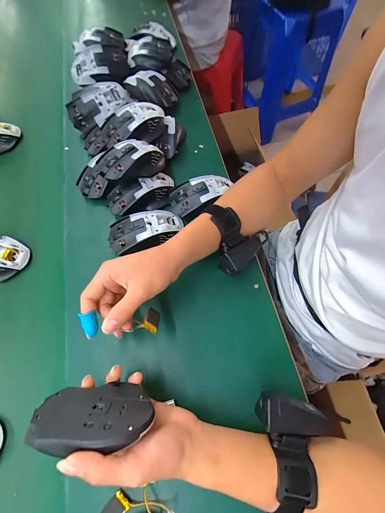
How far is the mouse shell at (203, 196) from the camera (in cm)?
41.3
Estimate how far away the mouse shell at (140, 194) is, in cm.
41.8
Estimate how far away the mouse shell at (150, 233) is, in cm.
39.1
